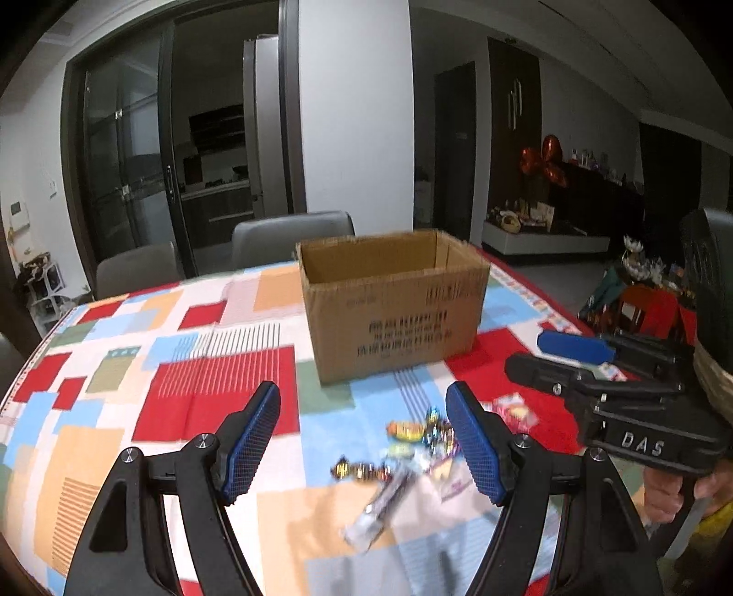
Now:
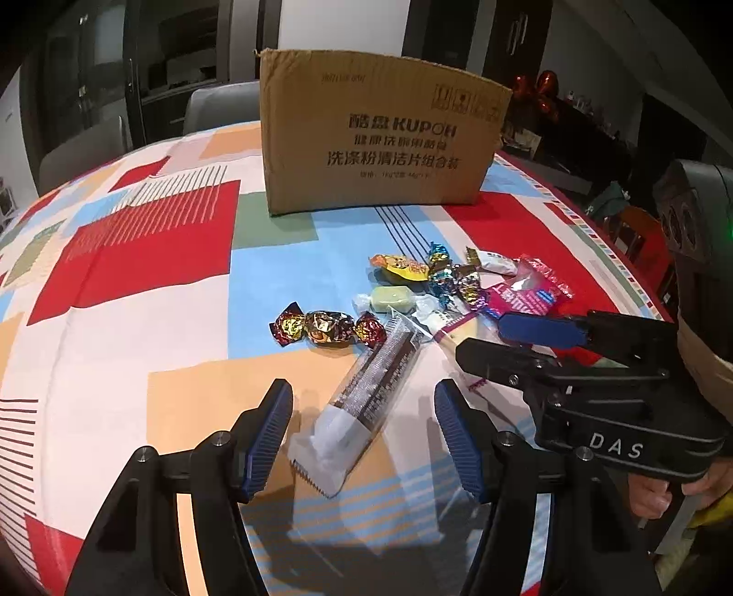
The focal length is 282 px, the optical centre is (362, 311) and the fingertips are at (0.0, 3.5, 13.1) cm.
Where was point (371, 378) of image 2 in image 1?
[385, 497]
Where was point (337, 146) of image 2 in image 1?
[362, 343]
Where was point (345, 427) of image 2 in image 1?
[370, 521]
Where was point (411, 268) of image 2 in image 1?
[412, 432]
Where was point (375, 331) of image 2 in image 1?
[388, 473]
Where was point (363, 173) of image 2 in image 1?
[383, 356]
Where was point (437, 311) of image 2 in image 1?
[427, 456]
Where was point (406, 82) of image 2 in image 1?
[406, 294]
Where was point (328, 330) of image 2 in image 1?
[362, 474]
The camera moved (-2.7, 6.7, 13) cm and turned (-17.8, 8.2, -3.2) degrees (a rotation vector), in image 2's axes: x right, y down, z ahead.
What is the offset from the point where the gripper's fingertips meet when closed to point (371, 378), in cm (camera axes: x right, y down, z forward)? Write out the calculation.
In image 1: (385, 497)
Lens distortion: too large to triangulate
Estimated depth: about 13.3 cm
Right of the camera = (x - centre x) * depth / focal length = (371 - 362) * 13.3 / 282 = 0.4 cm
Down from the camera = (y - centre y) * depth / focal length = (378 - 311) * 13.3 / 282 = 3.2 cm
Offset = (right, down, depth) - fingertips = (0.4, 3.2, 13.3) - (0.0, 3.5, 13.1) = (0.4, -0.3, 0.2) cm
Between the fingers? yes
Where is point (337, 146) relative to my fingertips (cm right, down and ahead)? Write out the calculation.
In image 1: (362, 343)
Lens distortion: too large to triangulate
Estimated depth: about 20.1 cm
Right of the camera: about -2.1 cm
Down from the camera: about -13.5 cm
Offset = (right, down, depth) - fingertips = (-2.1, -13.5, 20.1) - (0.0, 3.5, 13.1) = (-2.1, -17.0, 7.0) cm
Between the fingers? no
